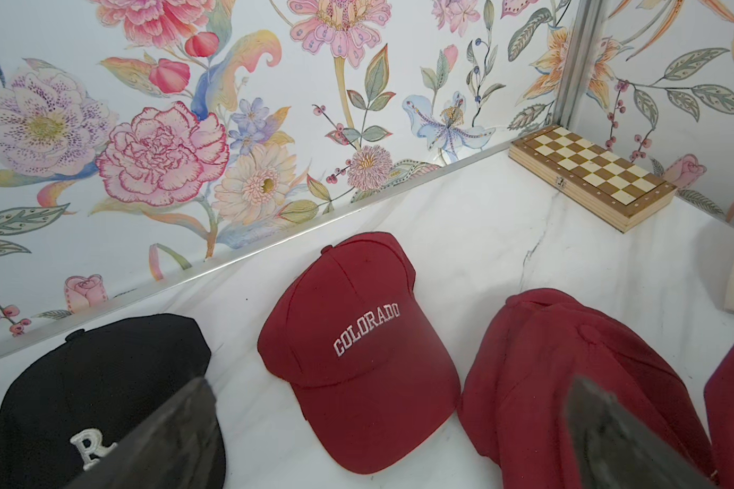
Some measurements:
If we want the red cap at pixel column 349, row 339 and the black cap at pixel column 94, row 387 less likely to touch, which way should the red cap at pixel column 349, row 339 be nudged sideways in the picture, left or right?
Right.
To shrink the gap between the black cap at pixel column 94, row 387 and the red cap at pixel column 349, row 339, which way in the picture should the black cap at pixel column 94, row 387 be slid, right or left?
Right.
